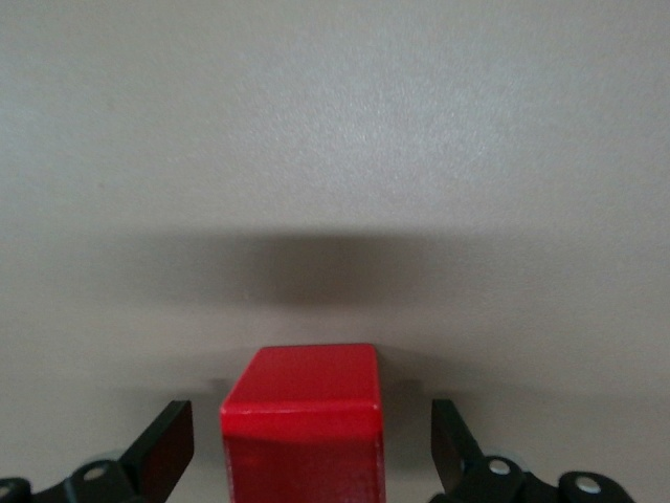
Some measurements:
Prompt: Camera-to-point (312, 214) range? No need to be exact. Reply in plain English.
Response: It's about 0.16 m away.

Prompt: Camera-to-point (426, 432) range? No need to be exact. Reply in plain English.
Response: Roughly 0.17 m.

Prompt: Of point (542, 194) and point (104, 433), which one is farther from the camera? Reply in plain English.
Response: Looks like point (104, 433).

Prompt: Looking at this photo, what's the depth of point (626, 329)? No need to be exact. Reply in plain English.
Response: Maybe 0.16 m.

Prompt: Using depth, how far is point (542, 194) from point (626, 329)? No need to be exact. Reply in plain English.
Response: Straight line: 0.06 m.

